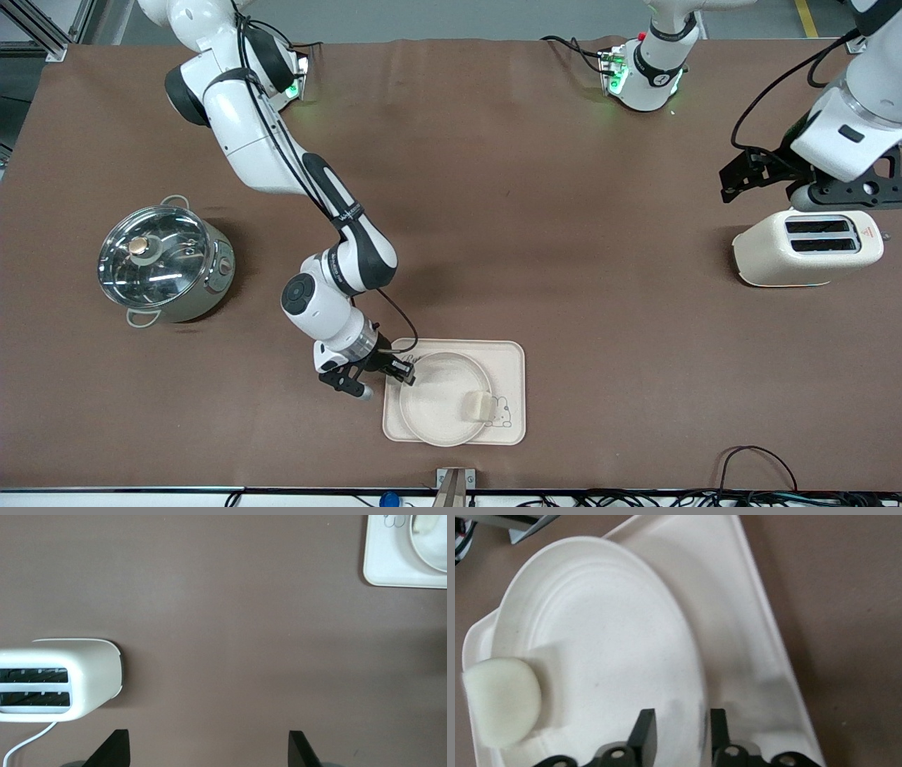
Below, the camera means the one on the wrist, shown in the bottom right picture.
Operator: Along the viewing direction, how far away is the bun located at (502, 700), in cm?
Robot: The depth is 21.4 cm.
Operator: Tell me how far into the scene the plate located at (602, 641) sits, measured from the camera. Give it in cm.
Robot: Somewhere near 22.1 cm.
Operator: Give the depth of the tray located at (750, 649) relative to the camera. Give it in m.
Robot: The camera is 0.175 m from the tray located at (750, 649).
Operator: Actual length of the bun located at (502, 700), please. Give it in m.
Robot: 0.060 m or so.
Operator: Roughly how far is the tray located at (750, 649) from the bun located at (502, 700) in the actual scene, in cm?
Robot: I get 17.0 cm.
